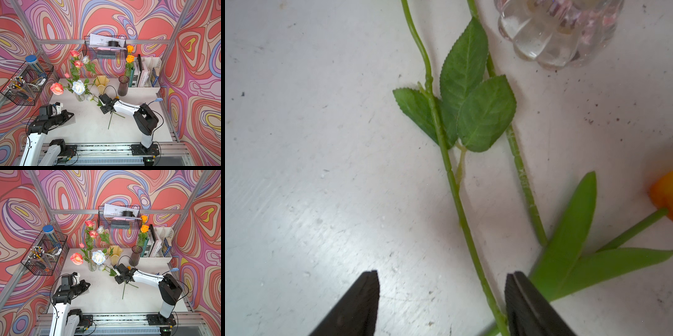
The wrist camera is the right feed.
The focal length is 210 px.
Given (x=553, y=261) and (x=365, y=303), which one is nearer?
(x=365, y=303)

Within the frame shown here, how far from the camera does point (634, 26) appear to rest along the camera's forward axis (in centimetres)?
16.4

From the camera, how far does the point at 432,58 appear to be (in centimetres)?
15.7

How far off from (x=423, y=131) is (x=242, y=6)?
0.163m

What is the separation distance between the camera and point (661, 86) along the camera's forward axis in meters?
0.163

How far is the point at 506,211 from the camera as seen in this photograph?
0.156 meters

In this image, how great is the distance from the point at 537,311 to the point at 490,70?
0.473 feet

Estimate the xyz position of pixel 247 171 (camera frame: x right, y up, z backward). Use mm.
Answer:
(-148, -3, -151)

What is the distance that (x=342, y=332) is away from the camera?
2.70 inches

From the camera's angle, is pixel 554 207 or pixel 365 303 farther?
pixel 554 207

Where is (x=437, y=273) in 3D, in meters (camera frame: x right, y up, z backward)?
(-0.008, -0.072, -0.154)

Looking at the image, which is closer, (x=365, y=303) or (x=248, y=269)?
(x=365, y=303)

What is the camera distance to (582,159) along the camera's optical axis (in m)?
0.159

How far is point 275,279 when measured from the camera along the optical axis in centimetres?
15.0

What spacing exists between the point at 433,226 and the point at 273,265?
119 millimetres

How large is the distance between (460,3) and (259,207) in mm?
207

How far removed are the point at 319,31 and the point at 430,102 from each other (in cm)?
10.1

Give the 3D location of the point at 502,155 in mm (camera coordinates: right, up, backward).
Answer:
(40, 9, -157)

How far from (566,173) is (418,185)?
0.112 metres

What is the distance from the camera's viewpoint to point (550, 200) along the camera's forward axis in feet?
0.517

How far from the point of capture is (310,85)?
0.154 metres
